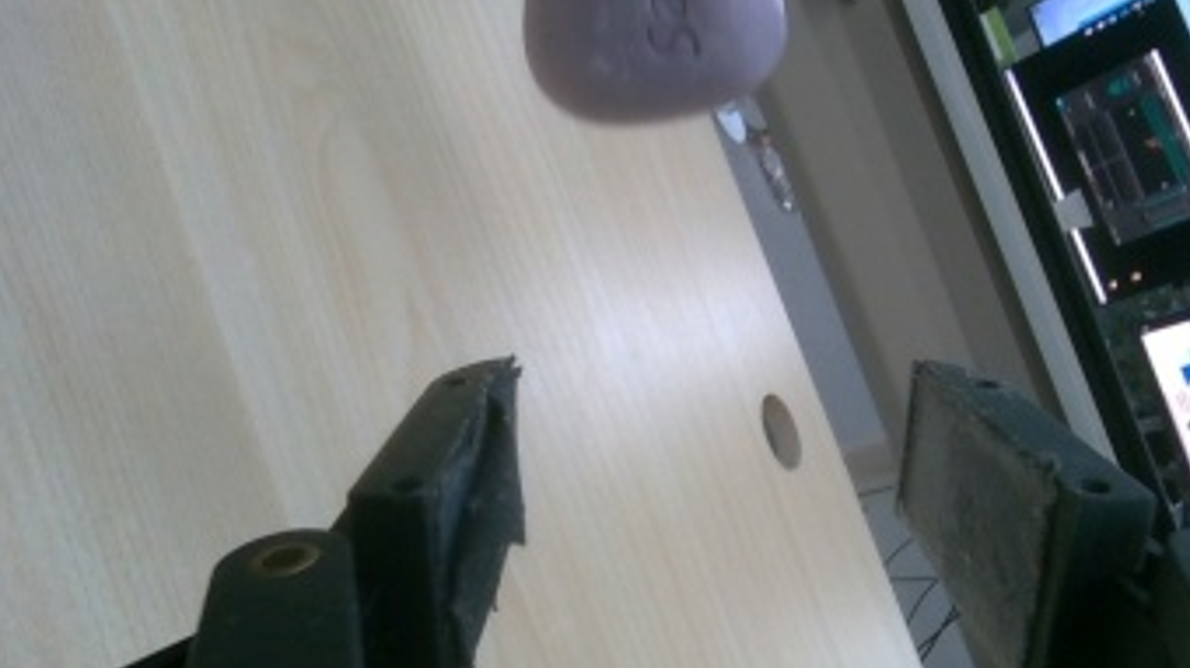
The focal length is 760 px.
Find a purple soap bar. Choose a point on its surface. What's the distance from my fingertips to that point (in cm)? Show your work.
Where the fingertips would meet: pixel (698, 422), depth ≈ 11.2 cm
Purple soap bar: pixel (652, 22), depth ≈ 13.9 cm
Forward = object depth − fingertip depth = 13.9 − 11.2 = 2.7 cm
Right of the fingertips ≈ -0.6 cm
Down from the fingertips ≈ -7.1 cm
Distance = √(forward² + right² + down²) = √(2.7² + (-0.6)² + (-7.1)²) = 7.6 cm
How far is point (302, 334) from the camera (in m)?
0.226
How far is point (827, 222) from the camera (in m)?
1.798
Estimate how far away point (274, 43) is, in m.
0.252
